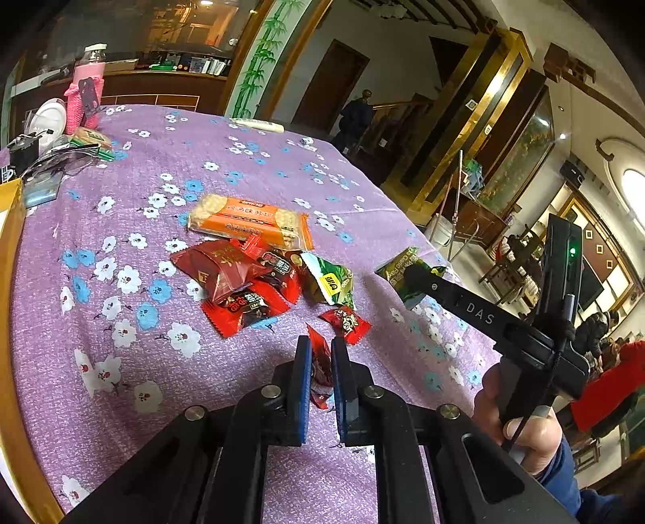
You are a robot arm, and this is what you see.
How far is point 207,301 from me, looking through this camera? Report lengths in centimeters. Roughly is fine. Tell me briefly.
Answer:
The depth is 17 cm.
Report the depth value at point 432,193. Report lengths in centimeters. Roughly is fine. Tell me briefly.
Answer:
I'd say 202 cm.
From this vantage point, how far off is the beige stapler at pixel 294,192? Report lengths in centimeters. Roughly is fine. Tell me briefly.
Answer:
I don't see the beige stapler anywhere in the frame.
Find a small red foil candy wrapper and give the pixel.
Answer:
319,355
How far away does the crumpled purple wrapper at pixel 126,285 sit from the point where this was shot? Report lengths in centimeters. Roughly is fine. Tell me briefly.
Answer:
I can't find the crumpled purple wrapper in this picture.
